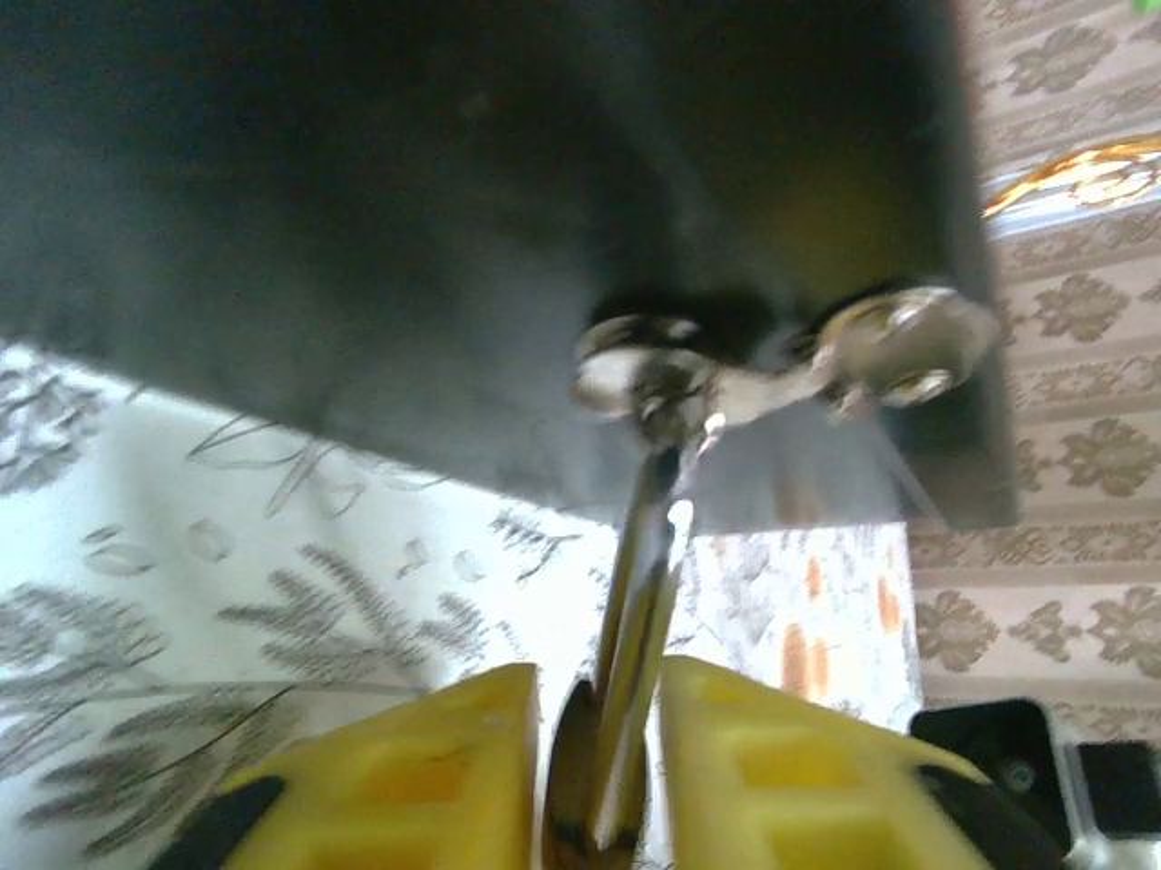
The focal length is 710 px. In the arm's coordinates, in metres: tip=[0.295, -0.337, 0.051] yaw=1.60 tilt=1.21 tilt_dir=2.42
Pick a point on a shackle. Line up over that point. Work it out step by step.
Shackle: at (637, 544)
Where the gripper would land: (410, 690)
Gap right in the image ≈ -0.020 m (measured in the arm's xy plane; from this camera angle, the point appears right of the landing spot)
Gap up in the image ≈ 0.016 m
Image right, in the arm's axes = (cos(yaw), sin(yaw)) = (cos(1.60), sin(1.60)) = (-0.029, 1.000)
Image up, in the arm's axes = (-sin(yaw), cos(yaw)) = (-1.000, -0.029)
Move = gap right × image right + gap up × image up = -0.020 × (-0.029, 1.000) + 0.016 × (-1.000, -0.029) = (-0.015, -0.020) m
New position = tip + move = (0.295, -0.337) + (-0.015, -0.020) = (0.280, -0.357) m
Distance to move = √((-0.015)² + (-0.020)²) = 0.025 m
Lined up before the move (within 0.02 m)? 0.025 ≥ 0.02, so no
